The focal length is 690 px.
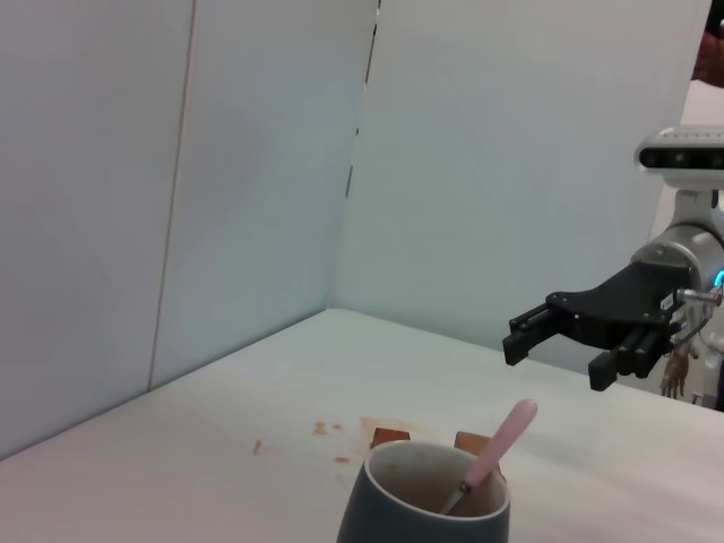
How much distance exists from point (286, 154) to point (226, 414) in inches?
12.07

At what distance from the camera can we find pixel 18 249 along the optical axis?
447mm

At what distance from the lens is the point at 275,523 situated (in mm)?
457

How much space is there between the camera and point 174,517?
0.445 m

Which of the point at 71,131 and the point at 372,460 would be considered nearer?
the point at 372,460

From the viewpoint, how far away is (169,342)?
0.631 metres

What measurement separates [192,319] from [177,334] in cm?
2.5

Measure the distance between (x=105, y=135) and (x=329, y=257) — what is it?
491mm

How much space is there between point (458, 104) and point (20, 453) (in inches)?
25.92

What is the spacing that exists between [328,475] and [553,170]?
53.5 cm

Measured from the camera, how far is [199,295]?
0.662m

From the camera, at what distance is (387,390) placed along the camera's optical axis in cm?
71.3

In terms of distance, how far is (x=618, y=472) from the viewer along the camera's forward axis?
617 mm

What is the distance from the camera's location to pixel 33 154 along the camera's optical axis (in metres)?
0.440

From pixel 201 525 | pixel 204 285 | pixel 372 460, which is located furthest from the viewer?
pixel 204 285

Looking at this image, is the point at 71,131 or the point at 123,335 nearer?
the point at 71,131

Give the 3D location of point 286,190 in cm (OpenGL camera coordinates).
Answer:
(-7.7, 9.6, -78.6)

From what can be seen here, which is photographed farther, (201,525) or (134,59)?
(134,59)

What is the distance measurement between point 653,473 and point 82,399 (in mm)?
494

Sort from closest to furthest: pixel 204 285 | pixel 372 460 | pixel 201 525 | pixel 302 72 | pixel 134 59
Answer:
1. pixel 372 460
2. pixel 201 525
3. pixel 134 59
4. pixel 204 285
5. pixel 302 72

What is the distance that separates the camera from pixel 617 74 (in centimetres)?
85.0

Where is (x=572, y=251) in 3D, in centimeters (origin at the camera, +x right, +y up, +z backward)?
(28.2, 2.9, -89.3)

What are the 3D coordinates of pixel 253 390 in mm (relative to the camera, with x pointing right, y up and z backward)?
(-96, -111, -657)
